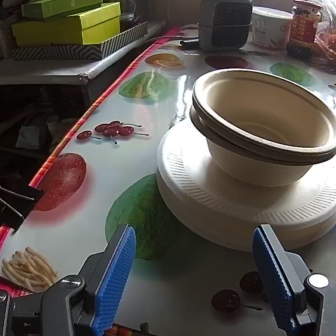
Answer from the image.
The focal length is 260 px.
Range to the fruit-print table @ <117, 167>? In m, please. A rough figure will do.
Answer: 0.26 metres
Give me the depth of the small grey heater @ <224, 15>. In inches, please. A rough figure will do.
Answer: 17 inches
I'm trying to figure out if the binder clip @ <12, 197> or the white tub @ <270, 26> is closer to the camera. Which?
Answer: the binder clip
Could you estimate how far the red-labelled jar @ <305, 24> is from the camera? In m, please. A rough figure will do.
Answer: 0.44 metres
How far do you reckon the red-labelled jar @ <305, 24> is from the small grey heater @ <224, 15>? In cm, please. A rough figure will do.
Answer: 18 centimetres
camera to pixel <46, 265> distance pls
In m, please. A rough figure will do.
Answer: 0.18 metres
